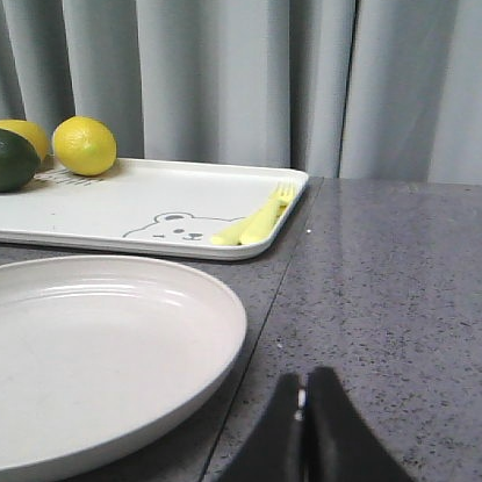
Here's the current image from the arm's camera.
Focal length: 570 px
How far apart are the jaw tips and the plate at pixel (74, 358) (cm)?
Approx. 22.9 centimeters.
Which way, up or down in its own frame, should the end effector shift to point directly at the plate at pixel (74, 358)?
Down.
